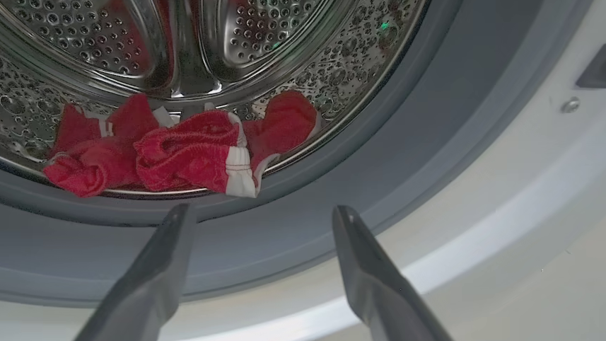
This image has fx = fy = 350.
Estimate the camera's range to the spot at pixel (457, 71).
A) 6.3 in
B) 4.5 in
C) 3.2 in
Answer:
A
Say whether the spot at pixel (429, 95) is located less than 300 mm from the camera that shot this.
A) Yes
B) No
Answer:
A
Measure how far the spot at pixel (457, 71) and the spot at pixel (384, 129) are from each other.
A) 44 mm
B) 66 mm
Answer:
A
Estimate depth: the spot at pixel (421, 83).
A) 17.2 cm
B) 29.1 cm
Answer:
A
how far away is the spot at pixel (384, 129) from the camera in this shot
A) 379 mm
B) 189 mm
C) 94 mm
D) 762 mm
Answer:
B
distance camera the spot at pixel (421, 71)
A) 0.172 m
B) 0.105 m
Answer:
A
